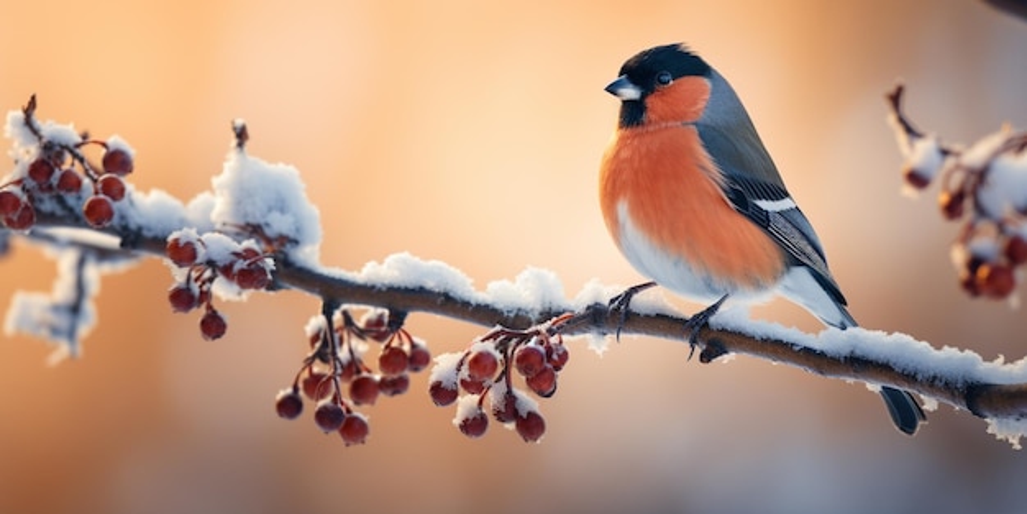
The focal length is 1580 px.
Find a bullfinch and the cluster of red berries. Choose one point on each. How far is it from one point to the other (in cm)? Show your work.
Bullfinch: pixel (711, 199), depth: about 54.4 cm
Cluster of red berries: pixel (351, 371), depth: about 48.5 cm
Gap in the image plane: about 13.0 cm
Depth gap = 54.4 - 48.5 = 5.9 cm
Straight-line distance = sqrt(gap in the image plane^2 + depth gap^2) = sqrt(13.0^2 + 5.9^2) = 14.3 cm
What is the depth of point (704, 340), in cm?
44.2
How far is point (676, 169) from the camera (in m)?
0.546
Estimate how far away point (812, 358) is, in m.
0.426
